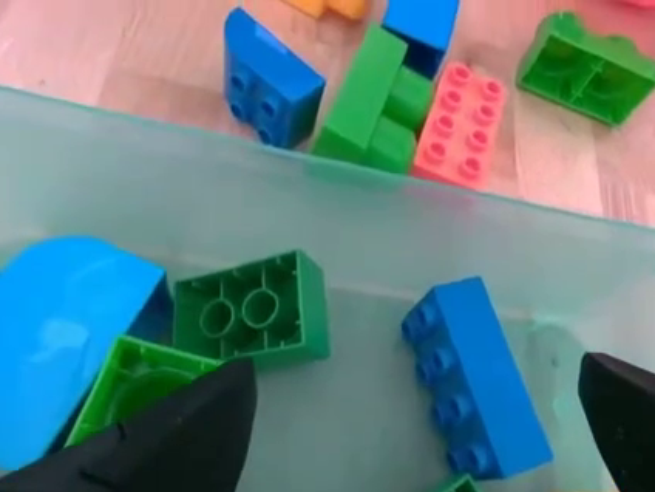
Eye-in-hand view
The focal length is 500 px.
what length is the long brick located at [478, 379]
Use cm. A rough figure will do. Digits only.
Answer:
6
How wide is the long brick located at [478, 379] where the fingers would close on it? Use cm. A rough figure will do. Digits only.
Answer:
3
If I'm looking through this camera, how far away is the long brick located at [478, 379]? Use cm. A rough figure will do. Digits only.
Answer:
16
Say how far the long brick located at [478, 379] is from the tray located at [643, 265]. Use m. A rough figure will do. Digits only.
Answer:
0.07
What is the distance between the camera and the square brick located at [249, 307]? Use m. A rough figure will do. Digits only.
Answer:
0.16
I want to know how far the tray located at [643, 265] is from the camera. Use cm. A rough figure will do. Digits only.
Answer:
17
